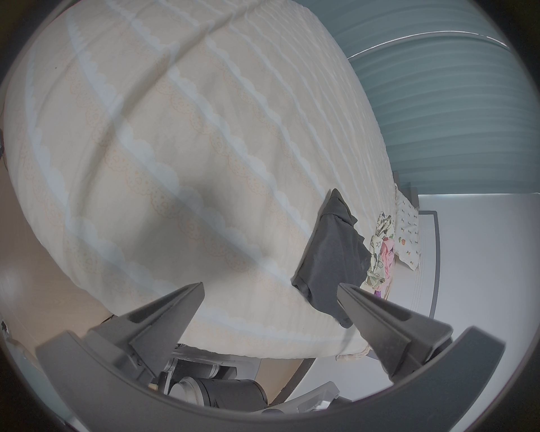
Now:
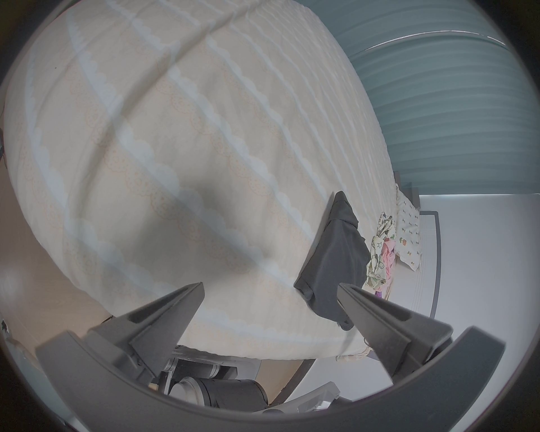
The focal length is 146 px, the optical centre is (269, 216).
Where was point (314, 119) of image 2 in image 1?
[312, 119]
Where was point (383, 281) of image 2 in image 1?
[382, 280]
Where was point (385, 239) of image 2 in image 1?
[384, 239]
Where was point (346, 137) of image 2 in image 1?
[345, 137]
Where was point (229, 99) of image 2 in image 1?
[228, 99]
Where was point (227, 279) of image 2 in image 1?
[226, 277]
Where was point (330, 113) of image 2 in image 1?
[329, 113]
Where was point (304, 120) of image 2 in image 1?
[303, 120]
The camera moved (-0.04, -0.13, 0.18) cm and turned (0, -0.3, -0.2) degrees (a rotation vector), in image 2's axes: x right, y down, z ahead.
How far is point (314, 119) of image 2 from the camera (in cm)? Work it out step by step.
In image 1: (312, 119)
Lens distortion: too large to triangulate
Estimated depth ≈ 23.3 cm
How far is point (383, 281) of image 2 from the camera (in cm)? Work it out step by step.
In image 1: (382, 280)
Lens distortion: too large to triangulate
Estimated depth ≈ 42.3 cm
